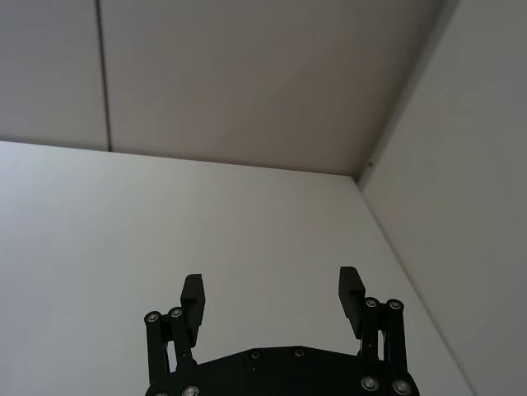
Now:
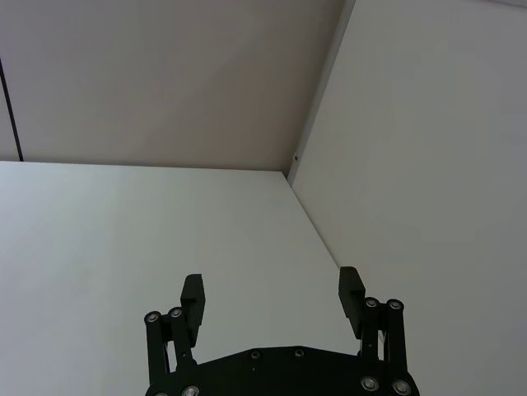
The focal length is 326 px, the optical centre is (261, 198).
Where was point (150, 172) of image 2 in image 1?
[223, 168]
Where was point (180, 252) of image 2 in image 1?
[252, 252]
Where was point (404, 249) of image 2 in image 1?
[498, 276]
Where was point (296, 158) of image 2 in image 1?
[371, 165]
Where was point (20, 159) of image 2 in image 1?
[109, 149]
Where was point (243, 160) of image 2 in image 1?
[314, 162]
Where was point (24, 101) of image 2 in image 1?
[117, 95]
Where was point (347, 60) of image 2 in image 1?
[443, 65]
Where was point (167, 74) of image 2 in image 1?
[250, 73]
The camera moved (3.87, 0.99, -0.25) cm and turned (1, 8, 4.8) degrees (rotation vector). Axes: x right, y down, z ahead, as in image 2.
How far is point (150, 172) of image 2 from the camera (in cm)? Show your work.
Same point in image 1: (223, 168)
Lens distortion: small
Without the rotation = (223, 168) rotated by (-1, -8, -4.8) degrees = (174, 178)
Parallax in x = 174 - 150 = 24 px
Pixels from centre = 174 - 261 = -87 px
Depth = (focal length × move right - pixels from centre × move ahead) / parallax = (326 × 3.87 - (-87) × (-0.25)) / 24 = (1261.62 - 21.75) / 24 = 1239.87 / 24 = 51.7 cm
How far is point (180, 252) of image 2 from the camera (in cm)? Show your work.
Same point in image 1: (252, 252)
Lens distortion: small
Without the rotation = (252, 252) rotated by (-1, -8, -4.8) degrees = (211, 261)
Parallax in x = 211 - 180 = 31 px
Pixels from centre = 211 - 261 = -50 px
Depth = (focal length × move right - pixels from centre × move ahead) / parallax = (326 × 3.87 - (-50) × (-0.25)) / 31 = (1261.62 - 12.5) / 31 = 1249.12 / 31 = 40.3 cm
